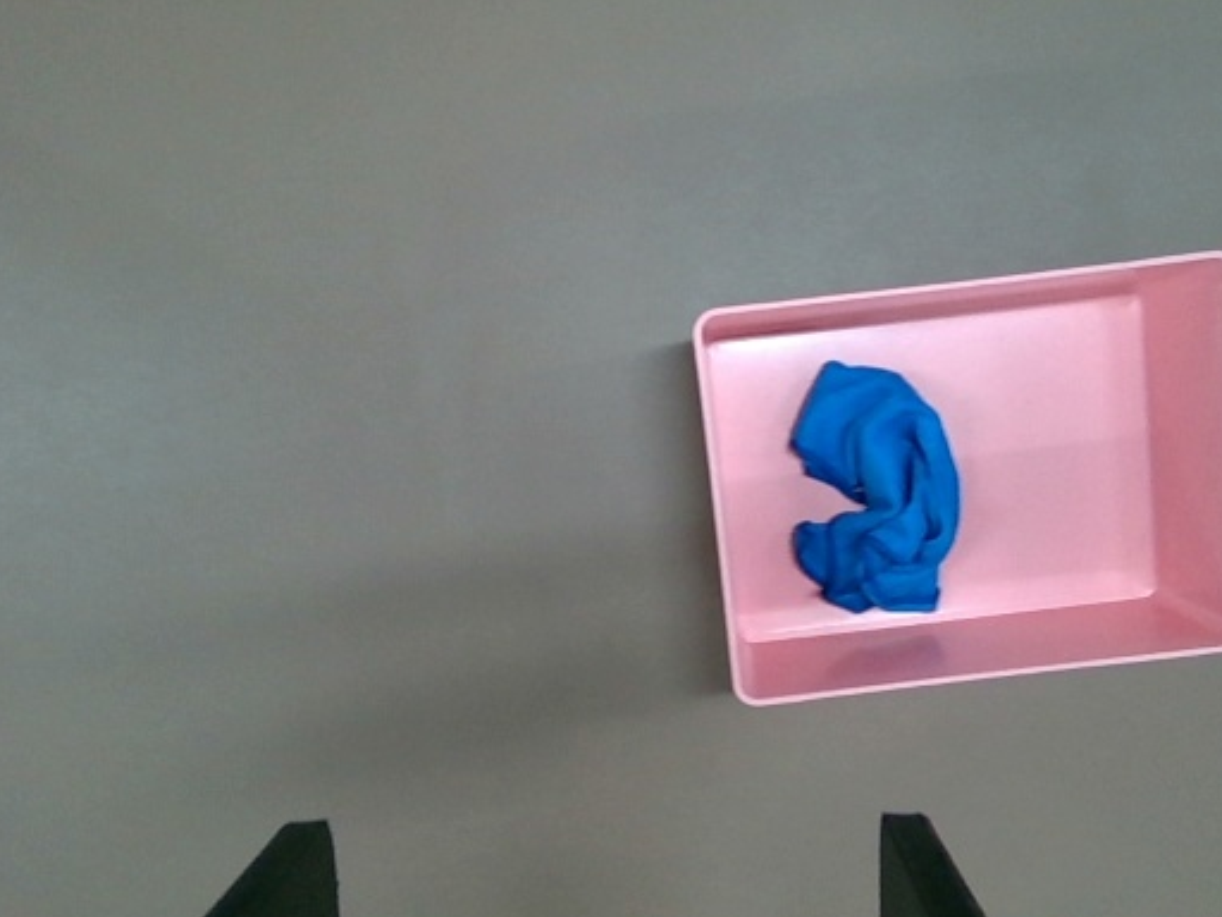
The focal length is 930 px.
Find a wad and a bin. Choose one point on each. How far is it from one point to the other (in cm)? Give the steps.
Wad: at (877, 488), depth ≈ 60.3 cm
Bin: at (1199, 469), depth ≈ 59.0 cm
Difference in the image plane ≈ 20.6 cm
Depth difference = 60.3 - 59.0 = 1.3 cm
Straight-line distance = sqrt(difference in the image plane^2 + depth difference^2) = sqrt(20.6^2 + 1.3^2) = 20.6 cm
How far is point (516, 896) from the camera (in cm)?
68.9
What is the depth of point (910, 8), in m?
0.604
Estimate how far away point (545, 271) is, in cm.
62.9
